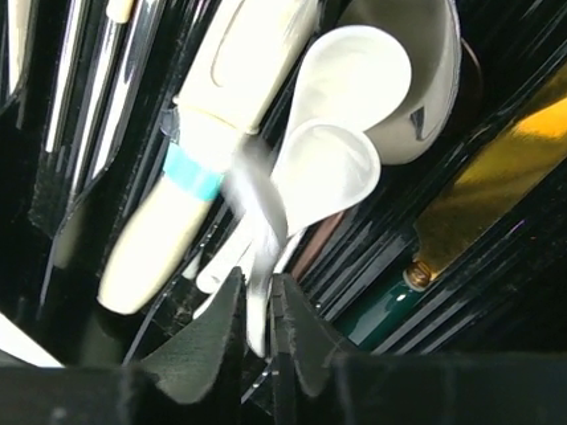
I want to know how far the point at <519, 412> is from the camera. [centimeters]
3.3 centimeters
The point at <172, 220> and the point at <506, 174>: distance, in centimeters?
10.4 centimeters
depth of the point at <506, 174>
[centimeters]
13.2 centimeters
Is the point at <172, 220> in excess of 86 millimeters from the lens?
yep
